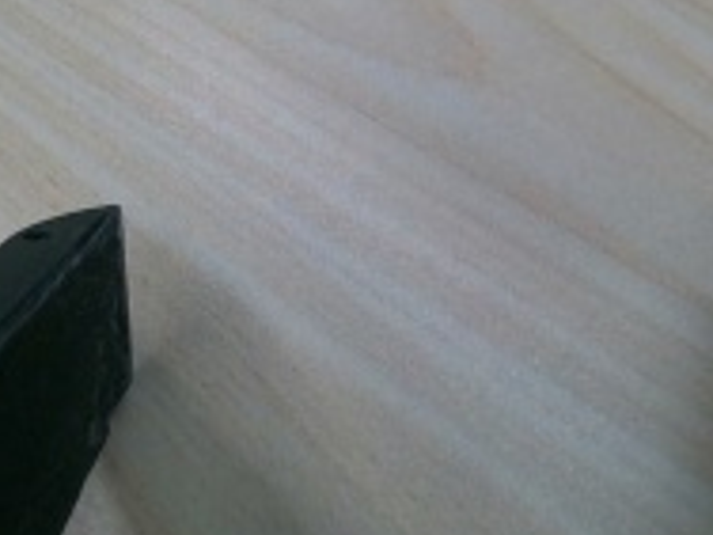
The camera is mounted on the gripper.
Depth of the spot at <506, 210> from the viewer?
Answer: 114 mm.
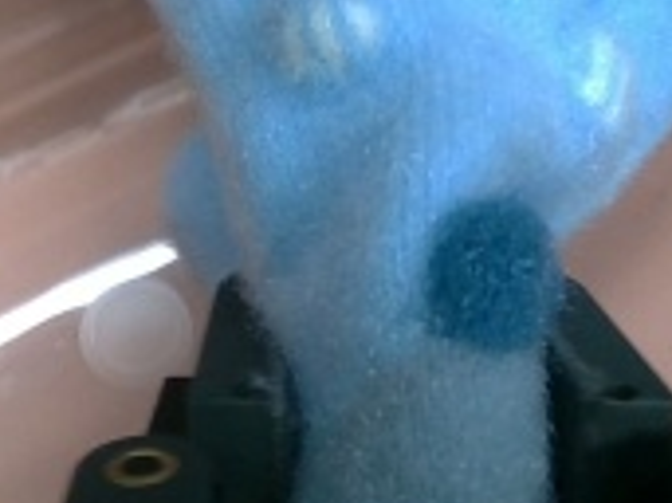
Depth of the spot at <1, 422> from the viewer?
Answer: 128 mm.
